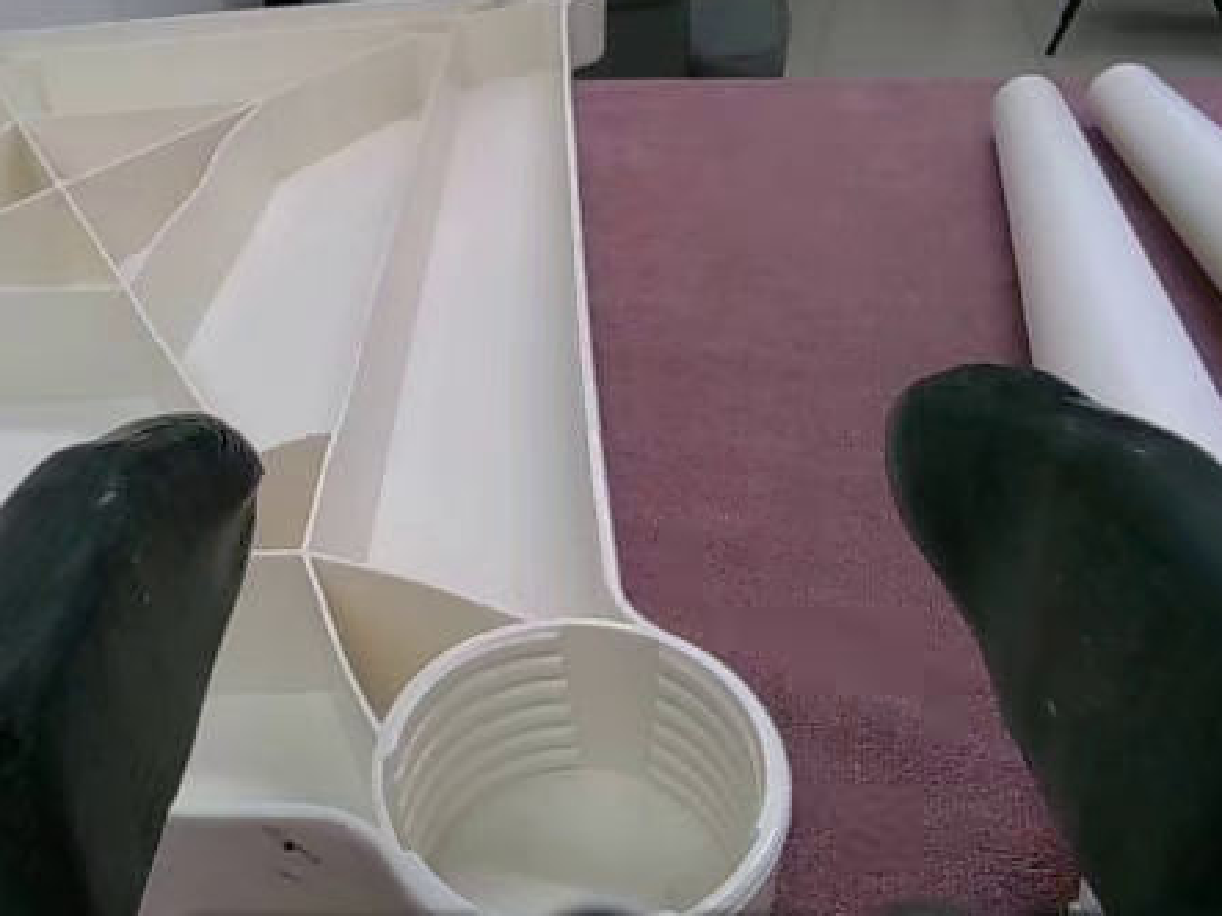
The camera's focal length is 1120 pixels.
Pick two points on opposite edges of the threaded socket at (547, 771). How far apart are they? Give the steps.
Actual span ≈ 5.1 cm
Endpoints: (379, 774), (787, 767)
Span in the image = √((787 − 379)² + (774 − 767)²) = 408 px
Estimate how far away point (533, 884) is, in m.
0.157
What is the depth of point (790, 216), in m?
0.391
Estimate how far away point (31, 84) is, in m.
0.497
